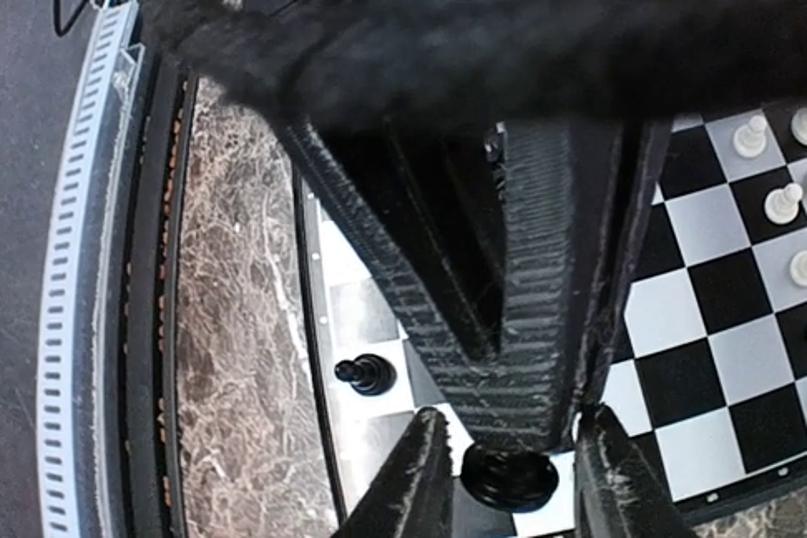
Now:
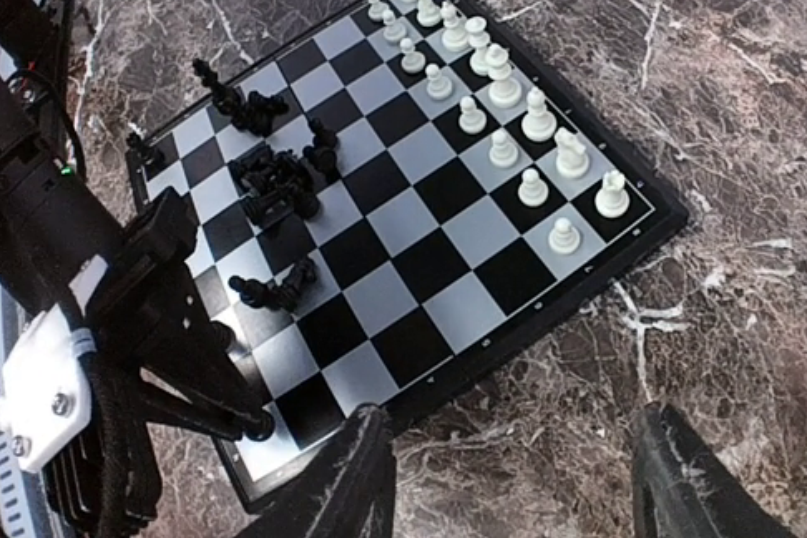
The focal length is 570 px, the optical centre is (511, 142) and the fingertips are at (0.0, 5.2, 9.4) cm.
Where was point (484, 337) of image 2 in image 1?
[711, 491]
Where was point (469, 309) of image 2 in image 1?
[707, 452]
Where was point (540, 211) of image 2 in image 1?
out of view
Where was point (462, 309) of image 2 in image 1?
[699, 450]
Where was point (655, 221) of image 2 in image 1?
out of view
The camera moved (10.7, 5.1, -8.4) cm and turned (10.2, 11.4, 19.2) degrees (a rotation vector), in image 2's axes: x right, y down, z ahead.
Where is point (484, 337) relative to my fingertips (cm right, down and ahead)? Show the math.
Match in image 1: (711, 491)
Lens distortion: too large to triangulate
Estimated depth ≈ 26.9 cm
Right of the camera ≈ -1.3 cm
Down from the camera ≈ 9.6 cm
From the fingertips = (right, down, depth) − fingertips = (-1.3, 9.6, 26.9) − (0.0, 5.2, 9.4) = (-1.3, 4.4, 17.5) cm
Would closing now pinch that exact spot? no
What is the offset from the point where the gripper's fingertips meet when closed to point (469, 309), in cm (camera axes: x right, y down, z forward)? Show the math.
Match in image 1: (707, 452)
Lens distortion: too large to triangulate
Estimated depth ≈ 27.7 cm
Right of the camera ≈ -2.1 cm
Down from the camera ≈ 8.4 cm
From the fingertips = (right, down, depth) − fingertips = (-2.1, 8.4, 27.7) − (0.0, 5.2, 9.4) = (-2.1, 3.2, 18.3) cm
Would closing now pinch that exact spot? no
